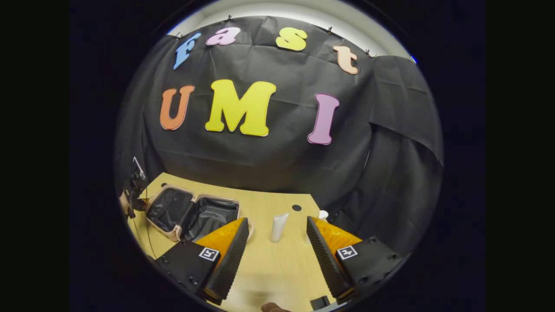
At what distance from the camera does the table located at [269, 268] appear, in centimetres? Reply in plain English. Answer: The depth of the table located at [269, 268] is 37.8 cm.
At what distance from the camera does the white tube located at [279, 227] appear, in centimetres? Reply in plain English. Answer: The depth of the white tube located at [279, 227] is 46.7 cm.
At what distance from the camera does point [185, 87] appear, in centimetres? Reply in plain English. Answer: The depth of point [185, 87] is 61.2 cm.
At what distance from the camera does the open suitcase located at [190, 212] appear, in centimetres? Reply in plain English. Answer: The depth of the open suitcase located at [190, 212] is 50.9 cm.
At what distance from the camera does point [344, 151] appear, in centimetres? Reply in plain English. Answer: The depth of point [344, 151] is 85.2 cm.
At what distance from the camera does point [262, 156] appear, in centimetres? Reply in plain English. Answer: The depth of point [262, 156] is 79.0 cm.
